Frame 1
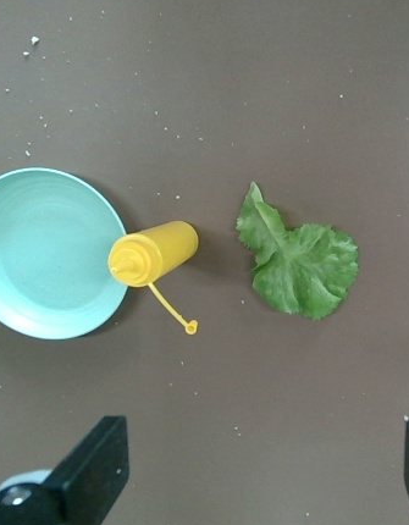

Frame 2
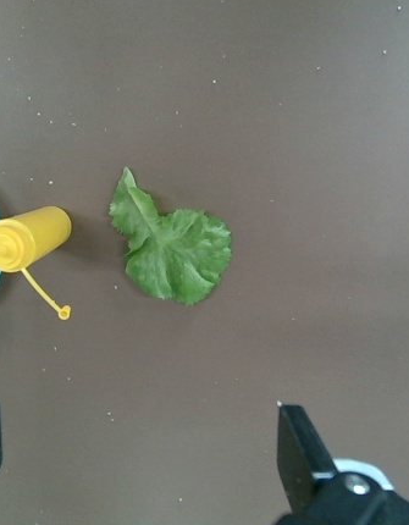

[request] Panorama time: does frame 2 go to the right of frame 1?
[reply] yes
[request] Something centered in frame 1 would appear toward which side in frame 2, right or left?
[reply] left
